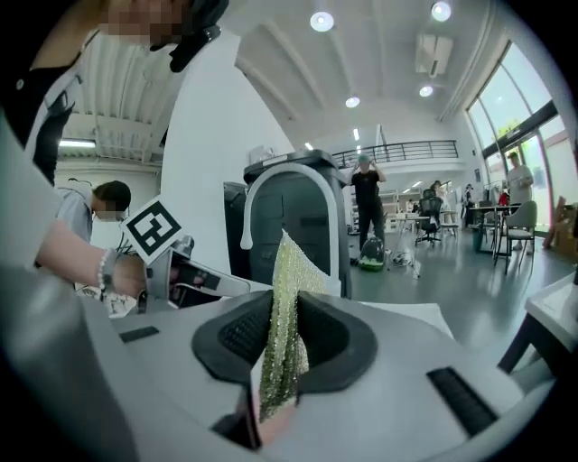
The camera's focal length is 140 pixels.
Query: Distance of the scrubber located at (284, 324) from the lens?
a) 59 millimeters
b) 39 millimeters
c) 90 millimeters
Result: c
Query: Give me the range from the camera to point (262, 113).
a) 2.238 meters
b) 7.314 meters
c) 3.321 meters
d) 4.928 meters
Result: a
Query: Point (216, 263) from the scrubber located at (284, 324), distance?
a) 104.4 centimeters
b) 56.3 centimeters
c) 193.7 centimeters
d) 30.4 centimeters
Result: b
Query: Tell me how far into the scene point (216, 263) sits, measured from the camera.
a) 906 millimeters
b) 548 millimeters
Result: b
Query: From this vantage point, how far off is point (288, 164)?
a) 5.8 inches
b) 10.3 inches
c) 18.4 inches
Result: b
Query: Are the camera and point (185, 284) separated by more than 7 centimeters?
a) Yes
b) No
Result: a
